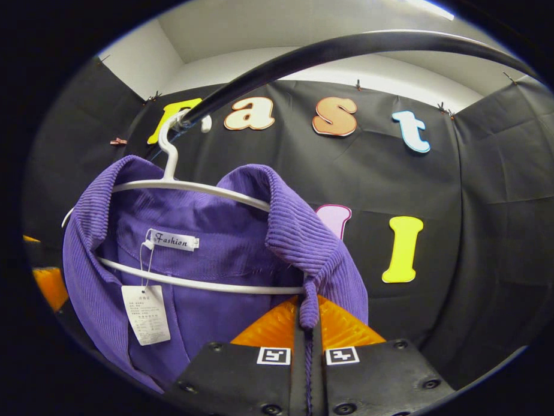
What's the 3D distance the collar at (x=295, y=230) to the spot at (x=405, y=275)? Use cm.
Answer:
74.7
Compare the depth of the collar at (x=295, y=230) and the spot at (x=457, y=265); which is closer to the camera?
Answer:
collar at (x=295, y=230)
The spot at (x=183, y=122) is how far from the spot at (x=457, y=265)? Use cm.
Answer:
109.9
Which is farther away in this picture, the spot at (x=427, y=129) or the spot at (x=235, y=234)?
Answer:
spot at (x=427, y=129)
